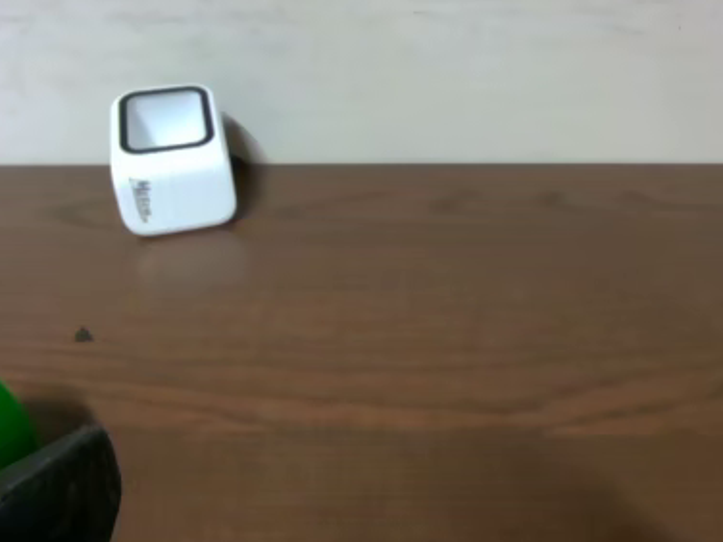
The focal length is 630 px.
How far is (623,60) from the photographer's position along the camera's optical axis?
20.64 inches

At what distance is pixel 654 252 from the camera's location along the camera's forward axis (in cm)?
43.9

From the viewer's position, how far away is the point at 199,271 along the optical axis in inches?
18.19

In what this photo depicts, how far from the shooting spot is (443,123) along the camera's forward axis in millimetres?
578

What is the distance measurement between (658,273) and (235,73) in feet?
1.325

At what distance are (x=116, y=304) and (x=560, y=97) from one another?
1.329ft

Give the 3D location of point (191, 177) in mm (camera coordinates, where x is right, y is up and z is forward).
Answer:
(-127, 71, 485)

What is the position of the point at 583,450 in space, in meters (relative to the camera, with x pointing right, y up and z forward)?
(0.109, -0.088, 0.297)

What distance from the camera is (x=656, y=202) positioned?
0.505 meters

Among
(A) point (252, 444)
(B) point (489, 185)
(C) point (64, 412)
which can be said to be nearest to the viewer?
(A) point (252, 444)

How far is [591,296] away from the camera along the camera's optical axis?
40.1 centimetres

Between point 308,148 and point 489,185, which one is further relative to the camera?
point 308,148

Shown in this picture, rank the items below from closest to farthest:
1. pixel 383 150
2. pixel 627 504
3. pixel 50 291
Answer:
pixel 627 504, pixel 50 291, pixel 383 150

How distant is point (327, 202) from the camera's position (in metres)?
0.544

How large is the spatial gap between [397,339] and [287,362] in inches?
2.60

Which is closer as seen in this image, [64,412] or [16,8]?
[64,412]

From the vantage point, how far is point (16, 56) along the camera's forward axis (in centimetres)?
60.0

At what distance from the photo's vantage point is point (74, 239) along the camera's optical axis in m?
0.518

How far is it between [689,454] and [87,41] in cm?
58.2

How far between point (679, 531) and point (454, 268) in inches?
9.02

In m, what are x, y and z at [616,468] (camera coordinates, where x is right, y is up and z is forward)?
(0.121, -0.093, 0.287)

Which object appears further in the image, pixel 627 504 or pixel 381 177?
pixel 381 177

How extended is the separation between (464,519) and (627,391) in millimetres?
122
